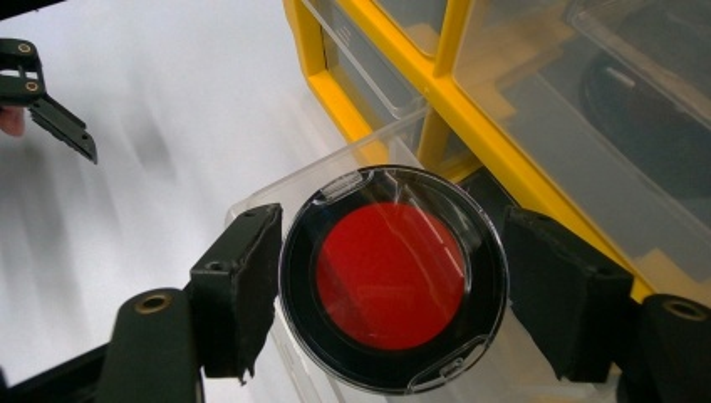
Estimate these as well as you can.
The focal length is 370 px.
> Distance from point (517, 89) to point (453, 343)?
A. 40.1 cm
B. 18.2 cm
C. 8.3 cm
C
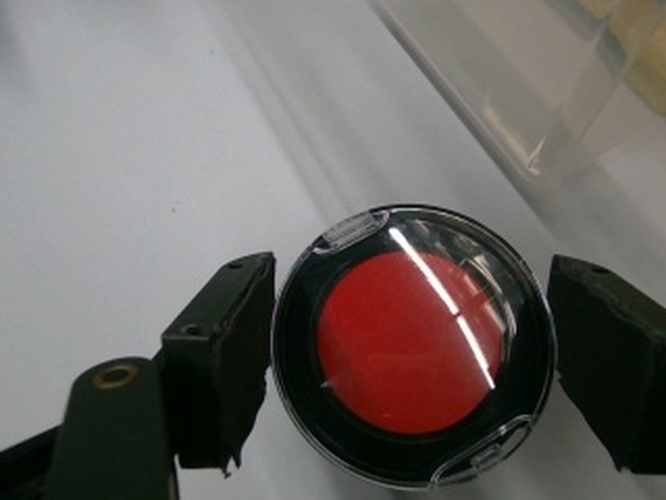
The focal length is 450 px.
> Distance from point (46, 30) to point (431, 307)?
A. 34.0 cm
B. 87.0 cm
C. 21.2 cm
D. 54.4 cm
C
